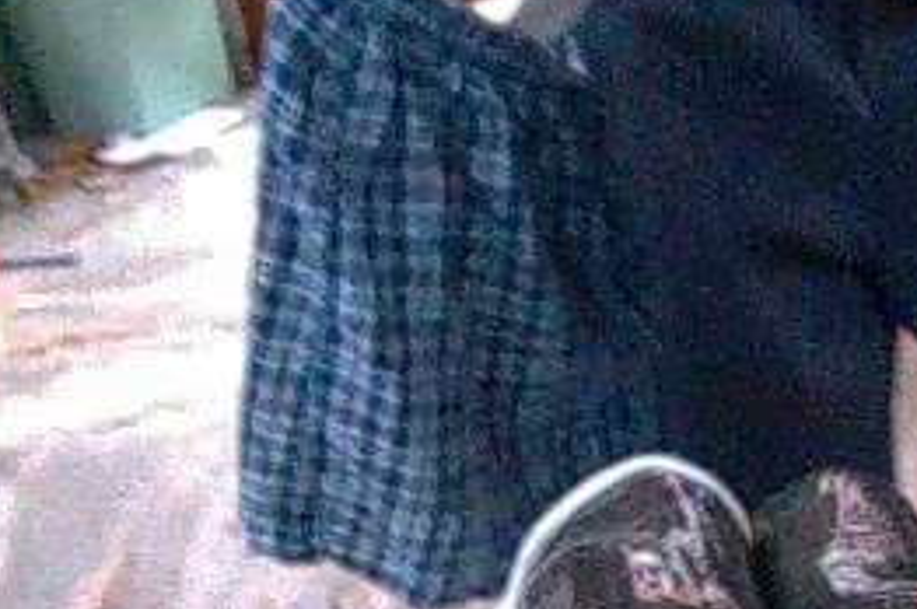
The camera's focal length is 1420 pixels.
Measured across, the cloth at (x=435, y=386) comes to 16 cm.
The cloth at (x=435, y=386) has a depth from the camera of 64 cm.
